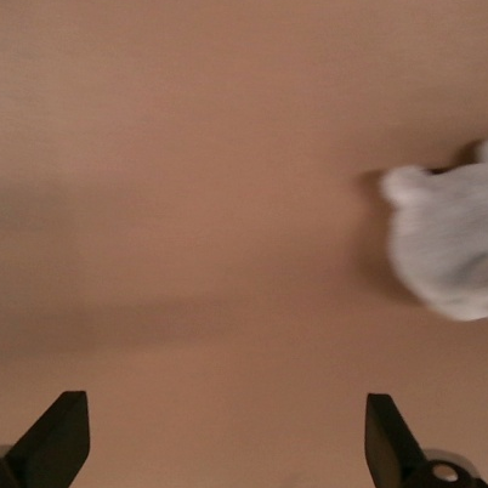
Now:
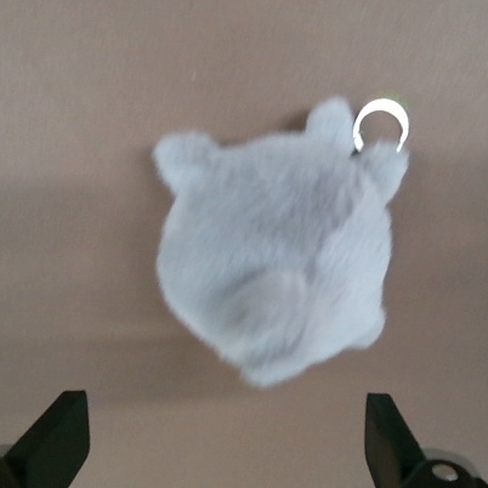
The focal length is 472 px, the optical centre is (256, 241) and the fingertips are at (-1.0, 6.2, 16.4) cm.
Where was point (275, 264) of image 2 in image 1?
out of view
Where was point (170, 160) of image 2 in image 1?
[398, 187]
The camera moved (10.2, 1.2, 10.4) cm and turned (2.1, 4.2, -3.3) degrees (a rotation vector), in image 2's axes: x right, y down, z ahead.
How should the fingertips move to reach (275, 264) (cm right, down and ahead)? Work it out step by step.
Match in image 1: out of view, so can't triangulate
Depth by eye ≈ 15.8 cm
Right of the camera = (x - centre x) × depth / focal length = (275 - 256) × 15.8 / 472 = 0.6 cm
Down from the camera = (y - centre y) × depth / focal length = (264 - 241) × 15.8 / 472 = 0.8 cm
From the fingertips = (right, down, depth) - fingertips = (0.6, 0.8, 15.8) - (-1.0, 6.2, 16.4) = (1.6, -5.4, -0.6) cm
If I closed now, would that point be between the fingertips? no
